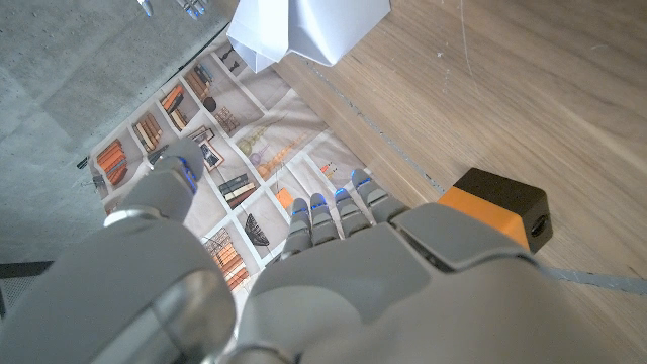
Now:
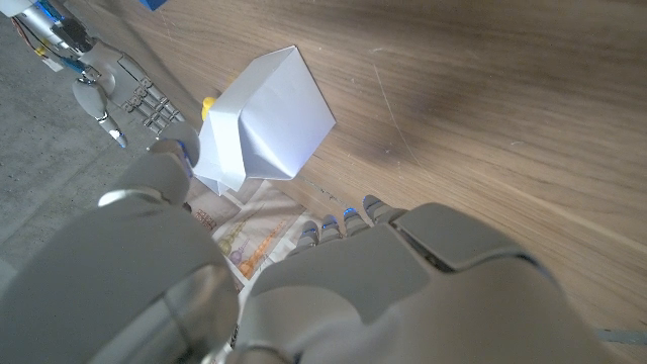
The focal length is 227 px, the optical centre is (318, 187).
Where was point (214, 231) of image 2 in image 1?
[236, 131]
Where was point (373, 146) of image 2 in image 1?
[425, 46]
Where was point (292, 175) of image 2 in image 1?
[332, 62]
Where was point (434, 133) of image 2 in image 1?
[503, 31]
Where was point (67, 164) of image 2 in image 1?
[96, 29]
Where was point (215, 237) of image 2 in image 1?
[237, 136]
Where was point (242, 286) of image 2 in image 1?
[258, 185]
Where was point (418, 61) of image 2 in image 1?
out of view
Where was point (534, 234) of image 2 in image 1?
[565, 167]
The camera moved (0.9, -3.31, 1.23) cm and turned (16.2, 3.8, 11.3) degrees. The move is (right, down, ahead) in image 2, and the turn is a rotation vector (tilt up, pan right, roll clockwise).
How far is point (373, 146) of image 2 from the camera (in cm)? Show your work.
Match in image 1: (425, 46)
Lens distortion: small, but non-square pixels can throw off triangulation
Depth ≈ 23.0 cm
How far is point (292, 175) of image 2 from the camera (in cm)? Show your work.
Match in image 1: (332, 62)
Lens distortion: small, but non-square pixels can throw off triangulation
Depth ≈ 21.6 cm
